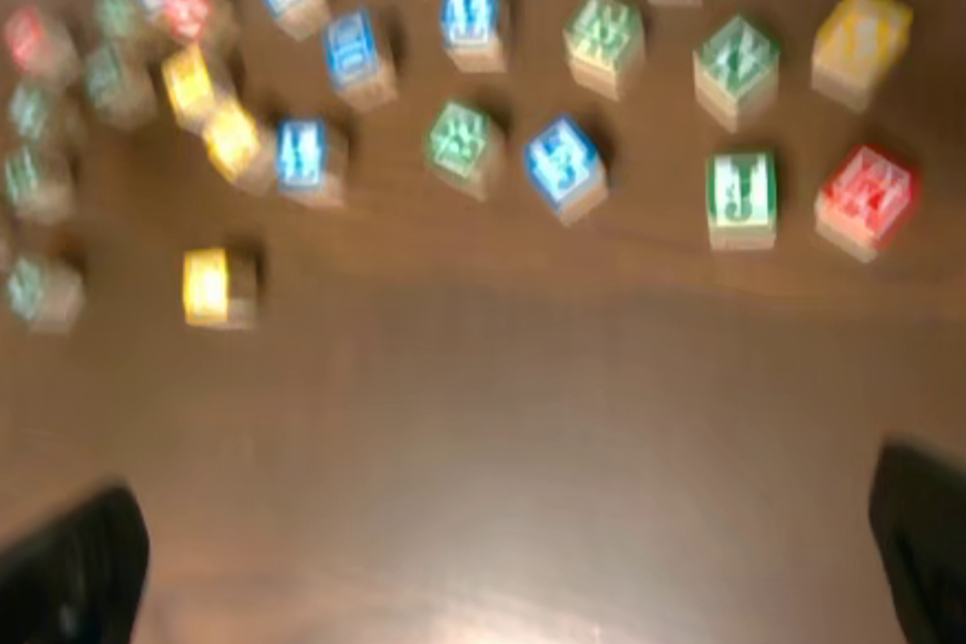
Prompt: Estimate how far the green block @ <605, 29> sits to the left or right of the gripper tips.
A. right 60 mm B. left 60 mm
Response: A

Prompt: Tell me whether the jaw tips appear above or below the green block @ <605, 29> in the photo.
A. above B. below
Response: B

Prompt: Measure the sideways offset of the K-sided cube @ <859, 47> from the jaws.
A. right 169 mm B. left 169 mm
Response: A

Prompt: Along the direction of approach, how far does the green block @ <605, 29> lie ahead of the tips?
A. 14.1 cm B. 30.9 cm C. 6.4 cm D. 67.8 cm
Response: B

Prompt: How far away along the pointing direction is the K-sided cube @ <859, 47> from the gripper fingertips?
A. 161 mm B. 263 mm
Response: B

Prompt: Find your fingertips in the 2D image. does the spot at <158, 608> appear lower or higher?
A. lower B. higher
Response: A

